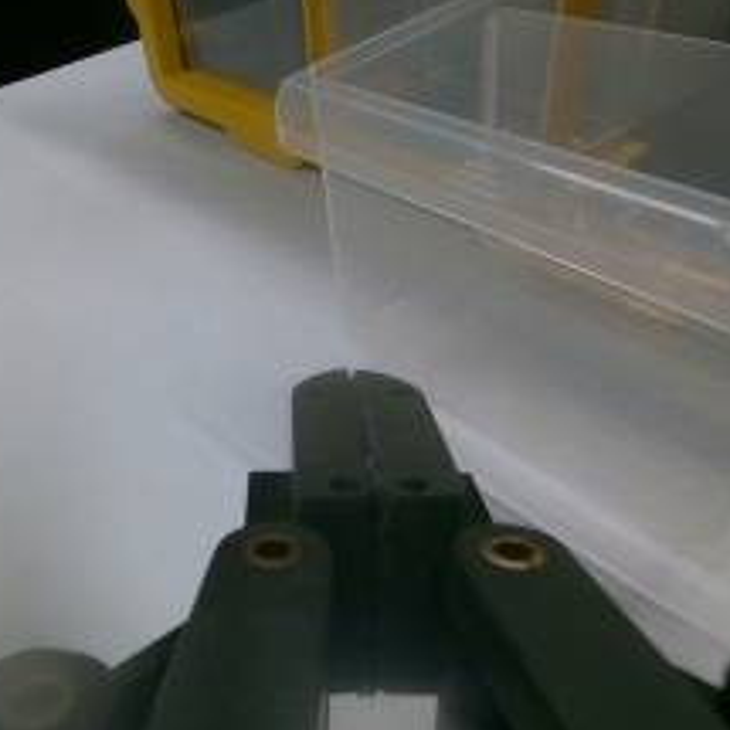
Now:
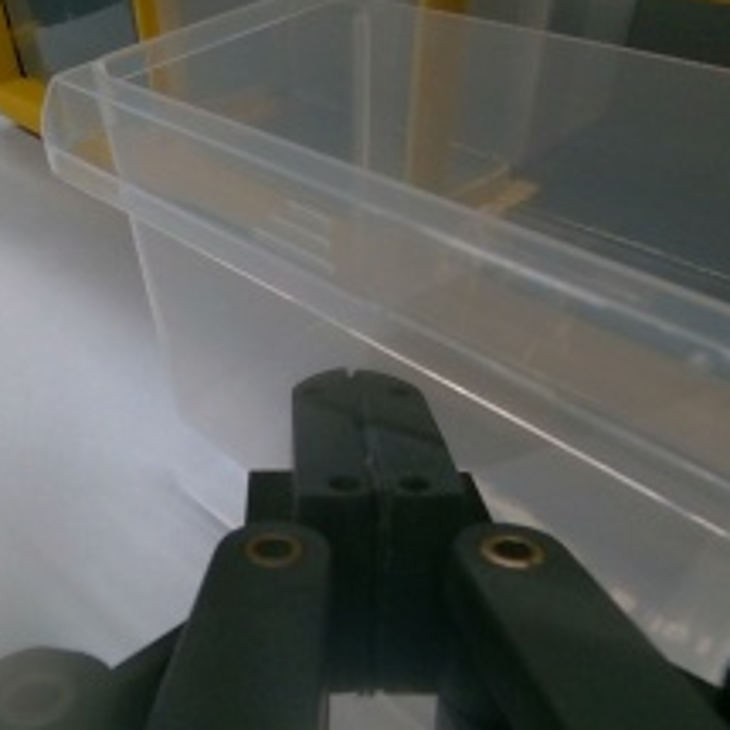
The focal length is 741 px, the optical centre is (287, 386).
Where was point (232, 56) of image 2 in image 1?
[421, 42]
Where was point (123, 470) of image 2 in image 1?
[313, 368]
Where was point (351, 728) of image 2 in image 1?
hidden
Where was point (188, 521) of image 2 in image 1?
hidden
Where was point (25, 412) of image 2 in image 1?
[229, 329]
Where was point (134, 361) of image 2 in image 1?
[309, 292]
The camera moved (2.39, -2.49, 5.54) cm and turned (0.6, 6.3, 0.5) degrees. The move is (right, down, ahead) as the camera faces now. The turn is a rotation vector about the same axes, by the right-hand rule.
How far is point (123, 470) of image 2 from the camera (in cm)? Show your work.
Same point in image 1: (313, 368)
Lens distortion: small
Without the rotation = (313, 368) rotated by (-0.6, -6.3, -0.5) degrees = (231, 376)
Disparity in x = 231 − 123 = 108 px
Pixels from centre = 231 − 287 = -56 px
Depth = (focal length × move right − pixels from centre × move ahead) / disparity = (741 × 2.39 − (-56) × 5.54) / 108 = (1770.99 − (-310.24)) / 108 = 2081.23 / 108 = 19.3 cm
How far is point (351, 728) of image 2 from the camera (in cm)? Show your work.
Same point in image 1: hidden, so can't triangulate
Estimated depth ≈ 13.6 cm
